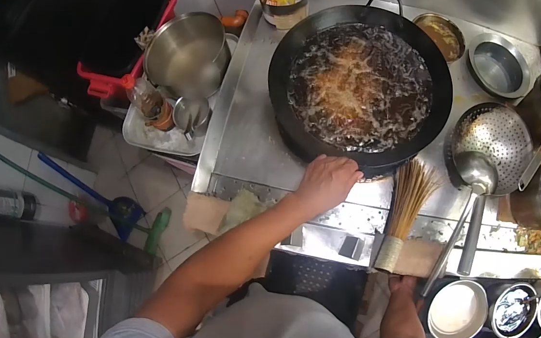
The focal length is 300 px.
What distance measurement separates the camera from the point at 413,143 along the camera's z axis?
62.1 cm

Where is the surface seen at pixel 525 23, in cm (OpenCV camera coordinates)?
(91.2, -52.6, 67.9)

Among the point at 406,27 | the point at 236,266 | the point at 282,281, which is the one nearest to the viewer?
the point at 236,266

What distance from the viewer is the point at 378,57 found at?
0.686 meters

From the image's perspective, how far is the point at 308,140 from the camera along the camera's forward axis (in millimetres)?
662

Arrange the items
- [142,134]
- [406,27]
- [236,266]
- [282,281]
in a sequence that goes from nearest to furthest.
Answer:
[236,266]
[406,27]
[142,134]
[282,281]

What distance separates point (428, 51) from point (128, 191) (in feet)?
5.351

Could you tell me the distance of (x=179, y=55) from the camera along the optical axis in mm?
918

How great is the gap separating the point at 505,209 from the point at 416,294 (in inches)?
14.43

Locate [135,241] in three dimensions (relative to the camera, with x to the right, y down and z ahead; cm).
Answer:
(-75.5, 40.1, 149.2)

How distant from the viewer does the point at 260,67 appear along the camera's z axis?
34.88 inches

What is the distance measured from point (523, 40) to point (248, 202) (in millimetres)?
1119

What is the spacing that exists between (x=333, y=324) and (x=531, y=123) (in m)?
0.716

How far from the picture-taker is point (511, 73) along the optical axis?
72.1cm

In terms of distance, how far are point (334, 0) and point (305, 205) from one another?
2.615 ft

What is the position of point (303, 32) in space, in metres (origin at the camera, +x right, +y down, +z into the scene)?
(0.070, -0.327, 0.654)

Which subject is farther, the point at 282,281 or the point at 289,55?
the point at 282,281

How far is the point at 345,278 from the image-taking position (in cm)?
135.7

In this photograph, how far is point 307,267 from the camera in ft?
4.583

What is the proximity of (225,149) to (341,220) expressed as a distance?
1.247 feet

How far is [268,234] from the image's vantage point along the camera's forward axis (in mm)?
469

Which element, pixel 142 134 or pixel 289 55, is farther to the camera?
pixel 142 134
